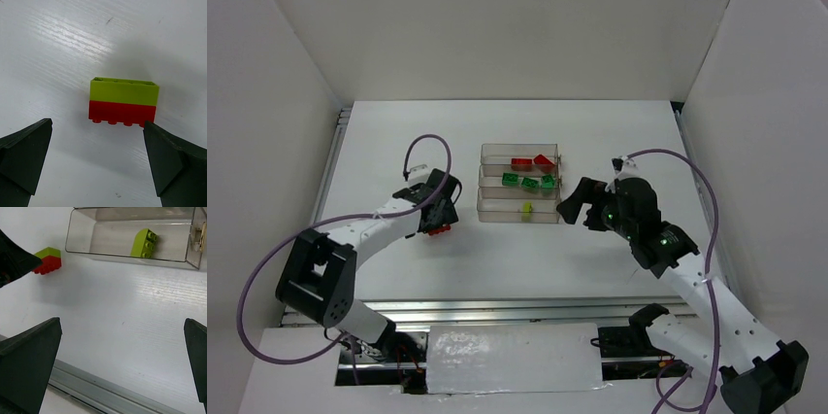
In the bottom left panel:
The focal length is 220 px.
What's the horizontal offset of the metal rail seen at 114,397 from the tool tip in this view? Report lengths in millimeters.
=> 22 millimetres to the left.
Tell me the along-axis distance from the gripper's tips to the metal rail seen at 114,397. Report lengths in millimeters.
=> About 27 millimetres.
What lateral offset separates the bins seen at 103,236 from the gripper's fingertips? Report lengths in millimeters.
=> 48 millimetres to the left.
How far ahead of the fingertips, along the gripper's axis, is the bins seen at 103,236? Report lengths in millimeters.
=> About 276 millimetres.
